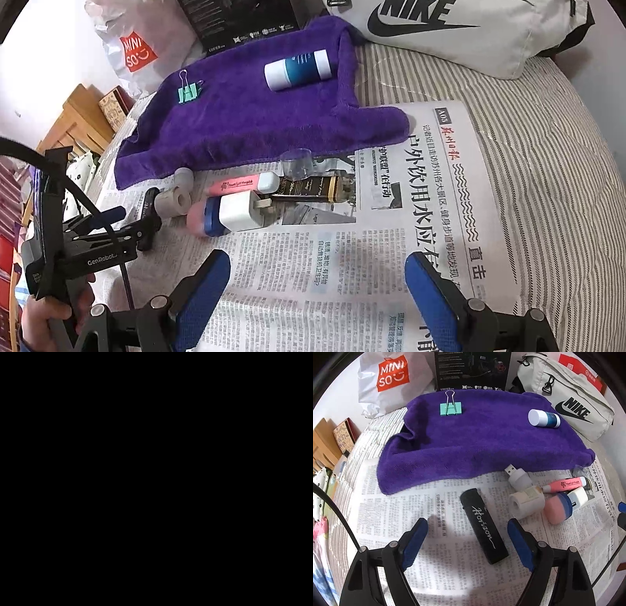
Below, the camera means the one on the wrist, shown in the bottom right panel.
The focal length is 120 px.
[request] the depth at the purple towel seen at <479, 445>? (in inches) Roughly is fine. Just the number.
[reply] 5
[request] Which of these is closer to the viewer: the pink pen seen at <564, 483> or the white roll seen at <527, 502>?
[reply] white roll
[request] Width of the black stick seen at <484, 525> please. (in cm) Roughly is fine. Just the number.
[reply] 2
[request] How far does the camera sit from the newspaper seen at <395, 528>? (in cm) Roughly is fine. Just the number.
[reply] 12
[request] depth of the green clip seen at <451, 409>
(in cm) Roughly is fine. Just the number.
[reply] 20
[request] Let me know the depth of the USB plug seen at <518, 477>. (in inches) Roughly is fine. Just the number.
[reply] 5
